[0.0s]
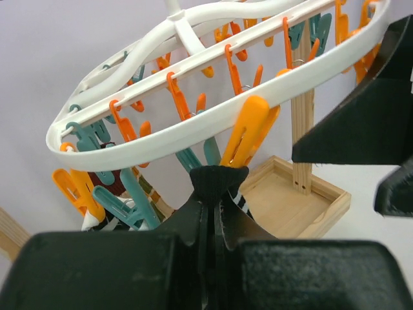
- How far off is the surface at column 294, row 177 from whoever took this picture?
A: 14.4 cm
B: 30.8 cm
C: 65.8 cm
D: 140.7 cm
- C
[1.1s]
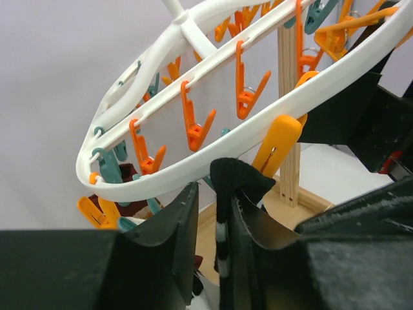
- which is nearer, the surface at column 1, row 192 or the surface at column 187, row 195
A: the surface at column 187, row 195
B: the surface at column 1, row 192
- A
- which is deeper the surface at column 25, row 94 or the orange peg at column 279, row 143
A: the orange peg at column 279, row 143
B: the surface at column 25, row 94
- B
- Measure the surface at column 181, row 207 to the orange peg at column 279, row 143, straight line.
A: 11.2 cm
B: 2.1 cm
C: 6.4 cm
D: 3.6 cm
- C
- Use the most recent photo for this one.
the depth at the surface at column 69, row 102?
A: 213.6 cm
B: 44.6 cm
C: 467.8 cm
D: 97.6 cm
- B
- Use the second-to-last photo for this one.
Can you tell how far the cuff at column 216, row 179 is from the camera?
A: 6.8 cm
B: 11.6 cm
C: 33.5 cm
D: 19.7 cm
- B
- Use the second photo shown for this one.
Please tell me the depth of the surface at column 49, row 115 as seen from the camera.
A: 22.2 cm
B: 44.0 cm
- B
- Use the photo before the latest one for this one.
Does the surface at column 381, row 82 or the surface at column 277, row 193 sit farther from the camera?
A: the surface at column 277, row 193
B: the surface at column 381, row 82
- A
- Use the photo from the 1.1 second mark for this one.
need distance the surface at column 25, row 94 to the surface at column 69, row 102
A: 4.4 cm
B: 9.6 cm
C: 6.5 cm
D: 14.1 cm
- C
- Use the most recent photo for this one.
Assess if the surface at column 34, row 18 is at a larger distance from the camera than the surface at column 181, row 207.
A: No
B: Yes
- B
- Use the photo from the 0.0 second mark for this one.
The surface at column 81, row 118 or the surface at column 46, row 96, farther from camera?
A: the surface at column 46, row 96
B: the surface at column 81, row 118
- A
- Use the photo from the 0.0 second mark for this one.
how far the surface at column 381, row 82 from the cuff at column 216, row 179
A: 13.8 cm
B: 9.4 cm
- A
